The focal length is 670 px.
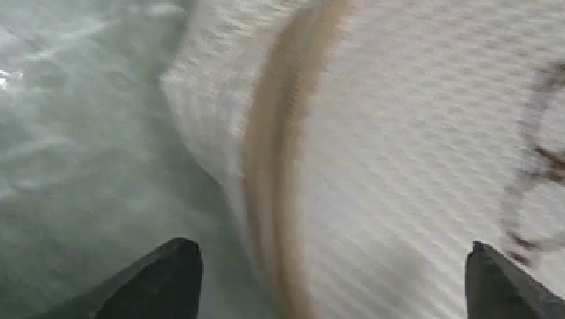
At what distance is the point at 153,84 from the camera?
179 millimetres

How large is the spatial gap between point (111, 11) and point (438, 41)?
0.08m

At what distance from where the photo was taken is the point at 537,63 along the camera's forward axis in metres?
0.16

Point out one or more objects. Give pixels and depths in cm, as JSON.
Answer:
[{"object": "black icon", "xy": [543, 108], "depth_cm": 16.3}]

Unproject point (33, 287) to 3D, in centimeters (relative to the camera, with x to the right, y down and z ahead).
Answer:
(-6.7, 3.5, 19.1)

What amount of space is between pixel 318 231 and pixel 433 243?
0.03 m

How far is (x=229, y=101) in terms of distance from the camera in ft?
0.46

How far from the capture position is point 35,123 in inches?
6.99

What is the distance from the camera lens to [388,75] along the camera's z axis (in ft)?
0.48

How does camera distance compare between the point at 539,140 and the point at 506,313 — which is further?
the point at 539,140

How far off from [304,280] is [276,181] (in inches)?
1.01

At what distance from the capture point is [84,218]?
18.7 cm

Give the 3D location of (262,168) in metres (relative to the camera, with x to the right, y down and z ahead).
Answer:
(-0.004, 0.002, 0.141)

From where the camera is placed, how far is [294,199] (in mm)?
145

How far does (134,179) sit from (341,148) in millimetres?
66

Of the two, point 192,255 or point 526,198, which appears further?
point 526,198

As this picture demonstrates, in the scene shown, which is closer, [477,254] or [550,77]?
[477,254]

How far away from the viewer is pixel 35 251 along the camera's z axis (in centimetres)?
18.8
